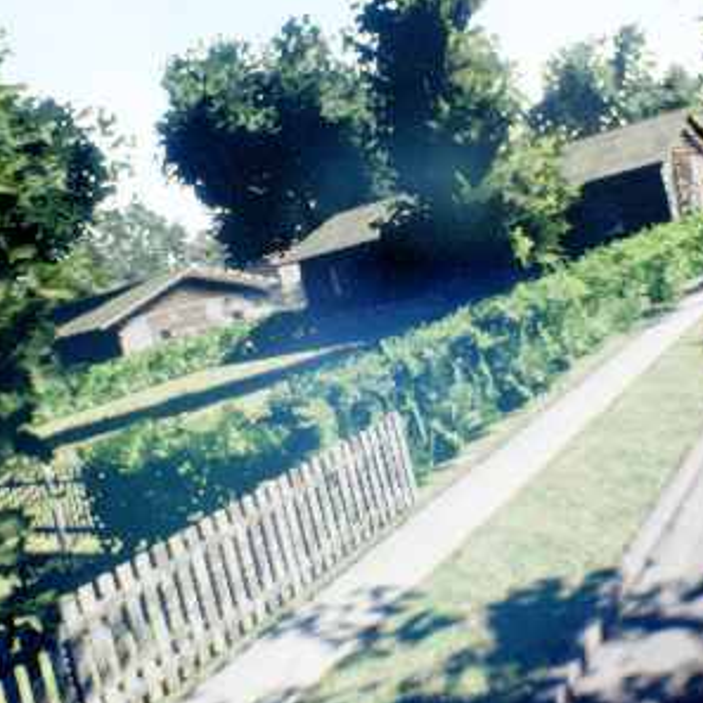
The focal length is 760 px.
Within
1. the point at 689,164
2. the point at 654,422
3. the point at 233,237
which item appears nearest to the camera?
the point at 654,422

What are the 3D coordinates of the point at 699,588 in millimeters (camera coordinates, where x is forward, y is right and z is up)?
(6638, 3001, -1995)

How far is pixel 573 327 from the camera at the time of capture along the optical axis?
16559mm

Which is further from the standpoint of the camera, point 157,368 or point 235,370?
point 157,368

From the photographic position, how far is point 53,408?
34.6 metres

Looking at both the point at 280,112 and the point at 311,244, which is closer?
the point at 311,244

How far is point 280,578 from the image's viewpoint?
8610 millimetres

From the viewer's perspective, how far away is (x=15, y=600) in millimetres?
11464

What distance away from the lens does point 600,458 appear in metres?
10.2

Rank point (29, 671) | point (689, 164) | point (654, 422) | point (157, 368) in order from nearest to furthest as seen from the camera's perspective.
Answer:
point (29, 671) → point (654, 422) → point (689, 164) → point (157, 368)

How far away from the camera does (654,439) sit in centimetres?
1036

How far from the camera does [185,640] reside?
760 cm

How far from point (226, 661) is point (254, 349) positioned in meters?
36.8

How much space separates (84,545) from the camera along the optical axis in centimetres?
1312

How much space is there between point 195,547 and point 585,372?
10.1 m

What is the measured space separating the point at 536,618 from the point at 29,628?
13.5 feet

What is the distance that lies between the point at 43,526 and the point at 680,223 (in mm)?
21928

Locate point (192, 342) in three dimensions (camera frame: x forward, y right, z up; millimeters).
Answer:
(40977, -8334, 734)

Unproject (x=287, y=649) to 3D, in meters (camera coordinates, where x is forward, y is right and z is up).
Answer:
(7.45, -0.57, -2.70)

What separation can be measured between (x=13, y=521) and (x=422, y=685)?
3432 millimetres

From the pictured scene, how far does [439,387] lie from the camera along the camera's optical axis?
12.5 m

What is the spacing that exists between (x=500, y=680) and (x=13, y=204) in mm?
36812

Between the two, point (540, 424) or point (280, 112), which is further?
point (280, 112)
